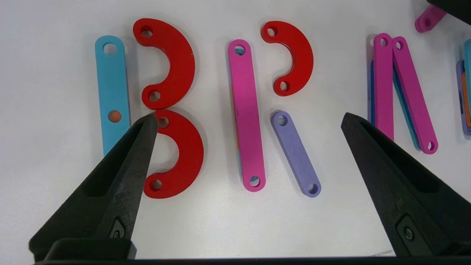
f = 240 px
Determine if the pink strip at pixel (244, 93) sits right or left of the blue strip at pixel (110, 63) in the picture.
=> right
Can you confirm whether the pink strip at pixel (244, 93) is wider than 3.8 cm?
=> No
